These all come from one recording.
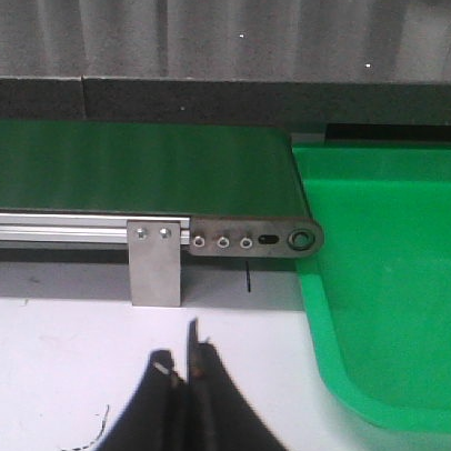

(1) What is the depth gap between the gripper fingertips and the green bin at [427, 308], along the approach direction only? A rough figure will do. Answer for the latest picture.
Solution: about 23 centimeters
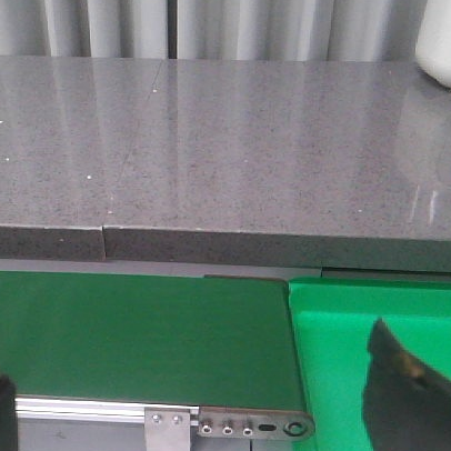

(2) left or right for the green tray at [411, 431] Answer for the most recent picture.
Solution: right
